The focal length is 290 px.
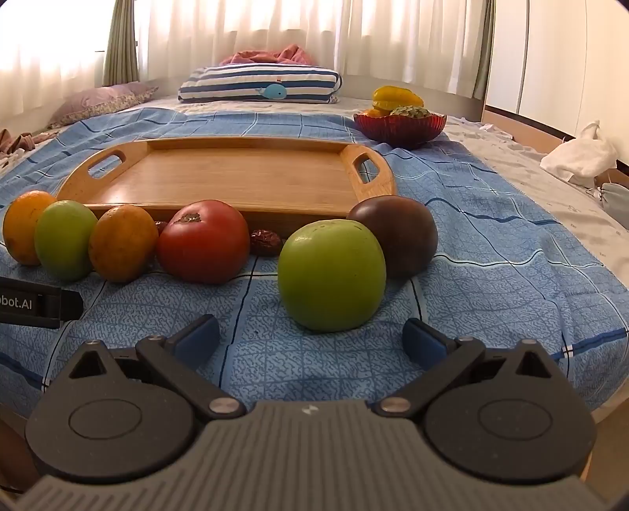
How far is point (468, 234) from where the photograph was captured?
25.2 cm

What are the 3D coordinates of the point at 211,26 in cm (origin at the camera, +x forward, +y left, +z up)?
(130.4, 59.7, 134.5)

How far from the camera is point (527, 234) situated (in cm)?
25.8

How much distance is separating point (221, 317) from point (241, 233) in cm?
5.4

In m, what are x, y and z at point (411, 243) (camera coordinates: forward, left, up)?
(0.172, -0.061, 0.004)

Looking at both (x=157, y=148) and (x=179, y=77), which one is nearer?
(x=157, y=148)

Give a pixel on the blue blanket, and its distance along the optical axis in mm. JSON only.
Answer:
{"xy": [491, 251], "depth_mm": 229}

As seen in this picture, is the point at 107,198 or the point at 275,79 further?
the point at 275,79

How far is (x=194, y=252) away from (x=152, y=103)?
1503 mm

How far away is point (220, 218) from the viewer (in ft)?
0.580

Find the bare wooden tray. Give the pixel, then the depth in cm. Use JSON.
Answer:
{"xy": [235, 173], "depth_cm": 32.8}

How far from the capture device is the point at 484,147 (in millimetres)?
695

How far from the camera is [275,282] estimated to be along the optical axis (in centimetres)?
18.0

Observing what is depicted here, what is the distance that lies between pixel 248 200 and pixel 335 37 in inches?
64.51

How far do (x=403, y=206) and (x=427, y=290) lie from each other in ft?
0.182

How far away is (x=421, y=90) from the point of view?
1.505 m

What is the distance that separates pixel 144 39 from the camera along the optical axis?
128.1cm

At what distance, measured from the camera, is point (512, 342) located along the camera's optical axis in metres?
0.134

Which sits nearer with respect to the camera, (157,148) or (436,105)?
(157,148)
